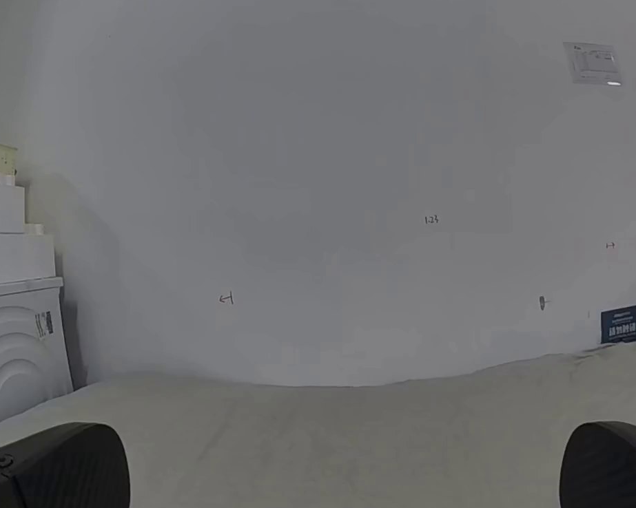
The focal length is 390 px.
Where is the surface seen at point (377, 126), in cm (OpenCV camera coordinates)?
(17.8, -38.8, 113.4)

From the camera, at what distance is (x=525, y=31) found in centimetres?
105.6

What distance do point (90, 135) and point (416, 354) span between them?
4.524ft

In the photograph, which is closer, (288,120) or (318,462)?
(318,462)

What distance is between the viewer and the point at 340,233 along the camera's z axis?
115.8 cm

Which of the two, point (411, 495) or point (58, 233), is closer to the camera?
point (411, 495)

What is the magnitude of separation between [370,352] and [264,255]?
43.6 cm

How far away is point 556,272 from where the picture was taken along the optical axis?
3.519ft

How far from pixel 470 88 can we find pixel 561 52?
0.389m

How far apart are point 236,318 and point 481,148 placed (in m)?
0.929

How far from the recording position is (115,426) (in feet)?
2.565

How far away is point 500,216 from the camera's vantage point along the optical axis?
1.094 metres

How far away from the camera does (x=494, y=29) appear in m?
1.071

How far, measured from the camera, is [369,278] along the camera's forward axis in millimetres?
1148

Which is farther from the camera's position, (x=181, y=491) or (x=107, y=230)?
(x=107, y=230)

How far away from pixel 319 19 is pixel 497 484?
134.4cm

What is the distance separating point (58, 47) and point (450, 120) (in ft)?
5.340

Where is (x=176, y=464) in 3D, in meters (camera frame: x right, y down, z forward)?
(-0.268, 0.395, 0.637)

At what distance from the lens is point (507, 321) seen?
1.094 m

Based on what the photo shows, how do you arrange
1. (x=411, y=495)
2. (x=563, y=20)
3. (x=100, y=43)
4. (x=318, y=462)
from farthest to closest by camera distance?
(x=100, y=43)
(x=563, y=20)
(x=318, y=462)
(x=411, y=495)

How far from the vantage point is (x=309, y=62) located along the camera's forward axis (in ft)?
3.791

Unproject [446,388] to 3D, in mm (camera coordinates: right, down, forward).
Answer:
(338, 363, 966)

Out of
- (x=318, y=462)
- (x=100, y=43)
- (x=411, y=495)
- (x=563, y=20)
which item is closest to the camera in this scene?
(x=411, y=495)
